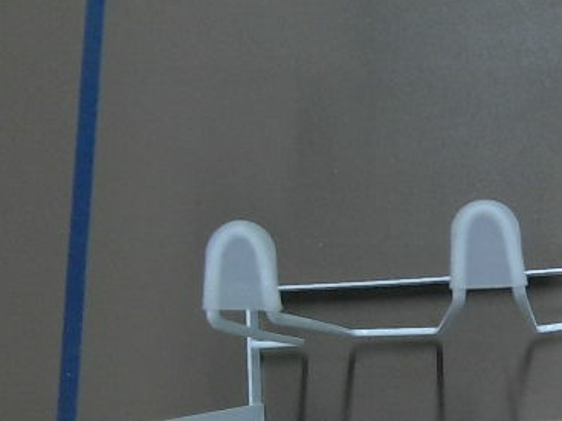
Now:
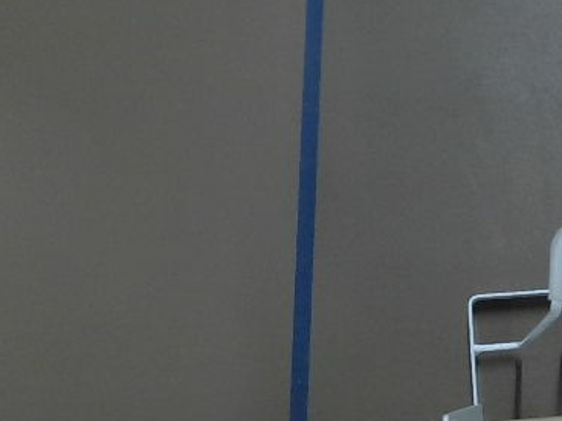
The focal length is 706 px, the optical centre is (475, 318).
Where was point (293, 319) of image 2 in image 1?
[65, 306]
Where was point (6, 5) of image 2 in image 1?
out of view
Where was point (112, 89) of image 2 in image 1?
out of view
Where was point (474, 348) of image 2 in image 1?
[252, 345]
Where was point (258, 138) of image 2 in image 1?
[32, 106]
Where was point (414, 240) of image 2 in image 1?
[198, 224]
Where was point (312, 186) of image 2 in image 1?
[89, 162]
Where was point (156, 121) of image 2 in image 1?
out of view
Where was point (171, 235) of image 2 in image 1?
out of view
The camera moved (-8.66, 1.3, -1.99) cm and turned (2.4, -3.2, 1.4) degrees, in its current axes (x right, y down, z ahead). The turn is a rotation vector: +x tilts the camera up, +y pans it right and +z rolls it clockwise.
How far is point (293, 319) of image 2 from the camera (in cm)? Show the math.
Same point in image 1: (65, 306)
Lens distortion: small
Corrected for the turn = (65, 306) rotated by (-2.4, 3.2, -1.4) degrees = (116, 345)
Disparity in x = 116 - 293 = -177 px
Pixels from centre = 116 - 475 = -359 px
Depth = (focal length · move right - pixels from centre · move ahead) / disparity = (706 · (-8.66) - (-359) · (-1.99)) / (-177) = (-6113.96 - 714.41) / (-177) = -6828.37 / (-177) = 38.6 cm
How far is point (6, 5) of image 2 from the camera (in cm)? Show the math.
Same point in image 1: out of view, so can't triangulate
Estimated depth ≈ 41.4 cm
